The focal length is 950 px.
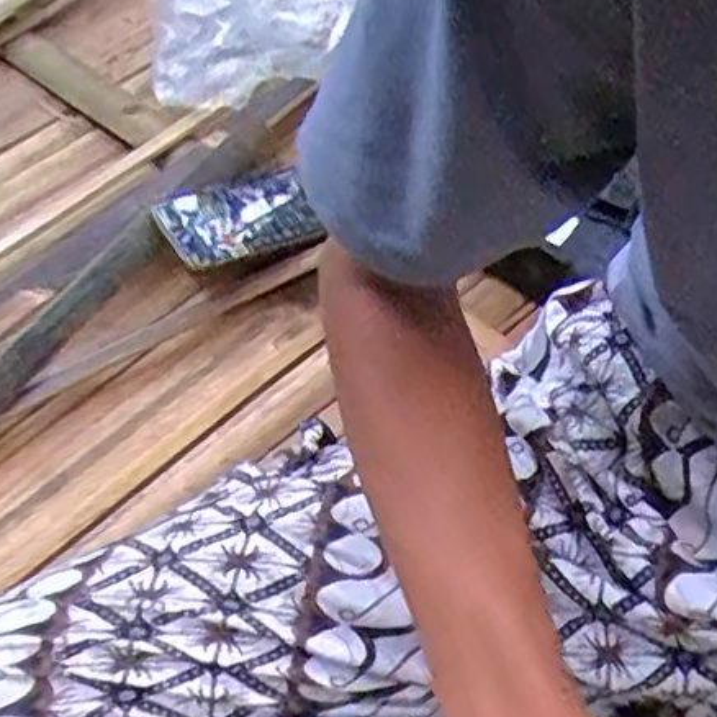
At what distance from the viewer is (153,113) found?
2.608ft

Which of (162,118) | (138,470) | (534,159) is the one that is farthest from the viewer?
(162,118)

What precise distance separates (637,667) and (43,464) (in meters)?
0.40

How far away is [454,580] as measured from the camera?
35.1 centimetres

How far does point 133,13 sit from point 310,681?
636 mm

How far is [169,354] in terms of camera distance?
67.2 centimetres

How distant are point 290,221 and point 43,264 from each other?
7.39 inches

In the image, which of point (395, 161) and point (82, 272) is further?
point (82, 272)

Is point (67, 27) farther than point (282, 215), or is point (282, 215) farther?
point (67, 27)

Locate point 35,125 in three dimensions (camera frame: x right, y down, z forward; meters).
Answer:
(-0.277, -0.200, 0.813)

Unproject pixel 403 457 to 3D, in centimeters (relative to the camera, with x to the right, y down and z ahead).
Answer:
(1.8, 4.0, 38.2)

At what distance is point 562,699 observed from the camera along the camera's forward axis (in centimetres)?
32.2

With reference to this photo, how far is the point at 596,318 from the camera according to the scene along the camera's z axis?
1.677 ft

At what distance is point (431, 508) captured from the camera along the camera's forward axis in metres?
0.37

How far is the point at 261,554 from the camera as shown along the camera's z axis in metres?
0.45

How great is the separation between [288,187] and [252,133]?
0.283 feet

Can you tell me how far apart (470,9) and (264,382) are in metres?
0.43

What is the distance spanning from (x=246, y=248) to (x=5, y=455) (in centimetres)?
21.5

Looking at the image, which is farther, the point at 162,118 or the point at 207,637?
the point at 162,118

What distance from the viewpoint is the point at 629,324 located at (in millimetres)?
469

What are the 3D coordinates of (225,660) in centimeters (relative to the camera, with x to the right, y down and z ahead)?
(-6.0, 13.6, 43.0)

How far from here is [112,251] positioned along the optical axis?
0.69 metres

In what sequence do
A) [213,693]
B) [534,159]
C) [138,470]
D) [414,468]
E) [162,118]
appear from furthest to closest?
[162,118] → [138,470] → [213,693] → [414,468] → [534,159]
